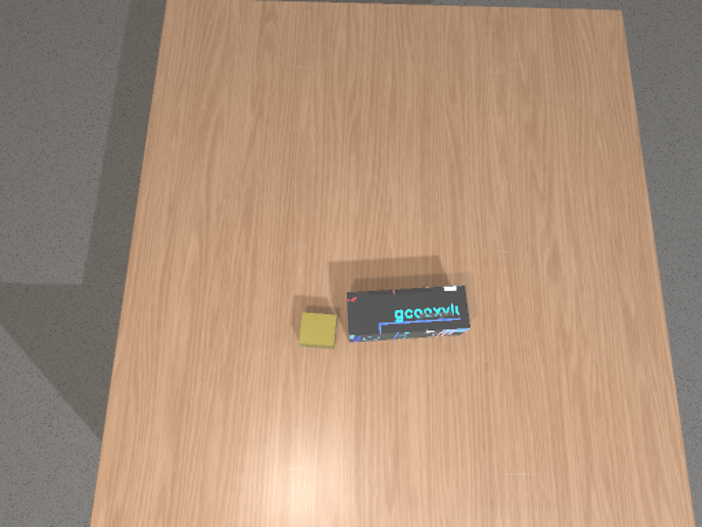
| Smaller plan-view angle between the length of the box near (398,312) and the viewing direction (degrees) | 84 |
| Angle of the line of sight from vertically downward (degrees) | 16 |
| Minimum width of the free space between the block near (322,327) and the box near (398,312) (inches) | 0.5 |
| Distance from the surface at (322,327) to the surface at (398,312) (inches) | 3.7 |
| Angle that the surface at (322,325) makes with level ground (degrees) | 0 |
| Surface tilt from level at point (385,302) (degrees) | 0 |
